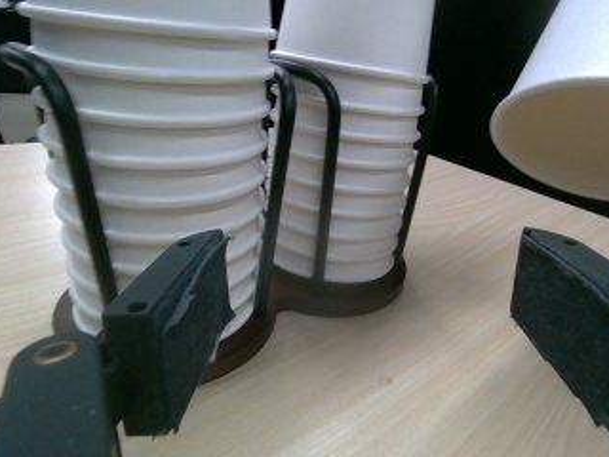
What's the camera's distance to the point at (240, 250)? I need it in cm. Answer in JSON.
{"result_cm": 18.3}
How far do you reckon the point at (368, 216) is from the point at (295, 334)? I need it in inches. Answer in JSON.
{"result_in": 2.9}
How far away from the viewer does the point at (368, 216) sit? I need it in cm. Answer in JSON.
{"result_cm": 22.0}
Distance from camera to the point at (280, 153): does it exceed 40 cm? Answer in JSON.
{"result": false}
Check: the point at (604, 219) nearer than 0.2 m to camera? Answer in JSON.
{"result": false}
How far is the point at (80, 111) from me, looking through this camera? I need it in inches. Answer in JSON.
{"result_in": 5.3}
